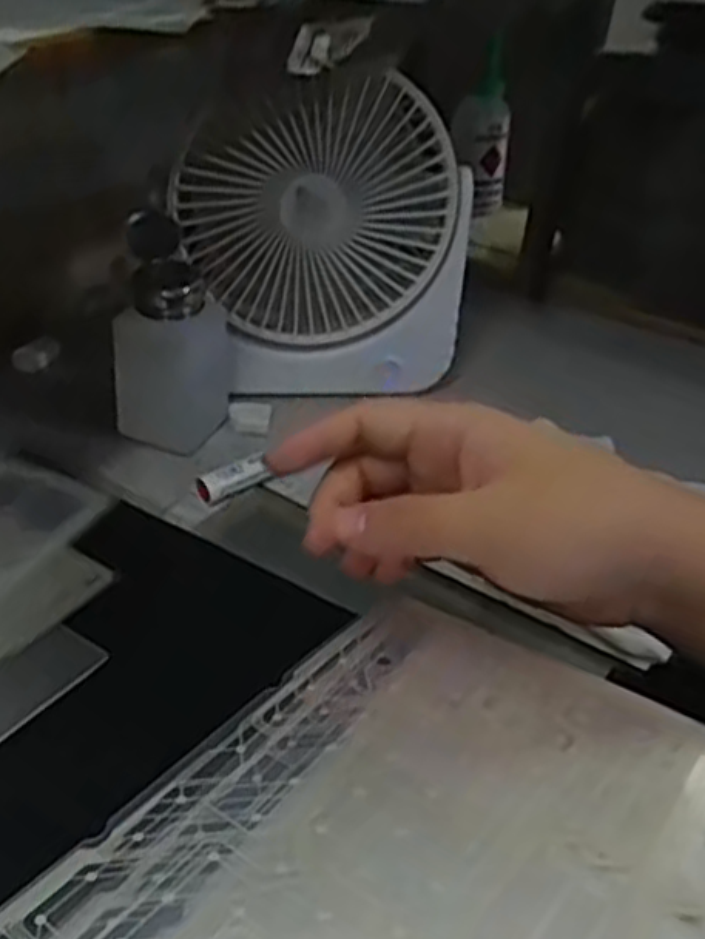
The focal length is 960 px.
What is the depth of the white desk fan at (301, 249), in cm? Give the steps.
Opposite edges: (341, 67), (341, 396)
Physical span: about 20.3 cm
Span in pixels = 396 - 67 = 329 px
Distance = focal length * physical span / span in pixels = 960 * 20.3 / 329 = 59.2 cm
